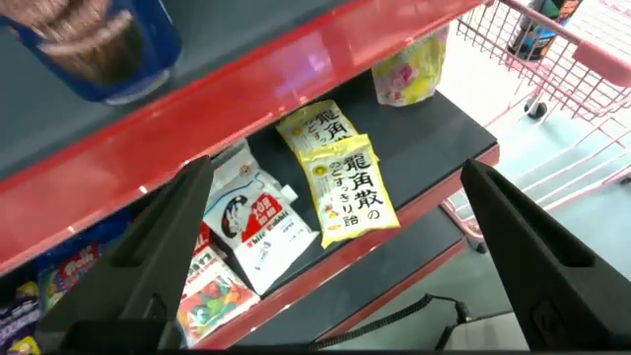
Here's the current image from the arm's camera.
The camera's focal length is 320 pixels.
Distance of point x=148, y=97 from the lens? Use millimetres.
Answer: 168 millimetres.
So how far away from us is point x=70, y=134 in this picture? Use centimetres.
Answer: 16.1 centimetres.
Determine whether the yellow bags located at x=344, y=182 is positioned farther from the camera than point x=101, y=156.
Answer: Yes.
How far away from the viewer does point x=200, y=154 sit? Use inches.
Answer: 7.4 inches.
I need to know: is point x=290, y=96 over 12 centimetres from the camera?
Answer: Yes.
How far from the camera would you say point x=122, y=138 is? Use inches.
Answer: 6.6 inches.
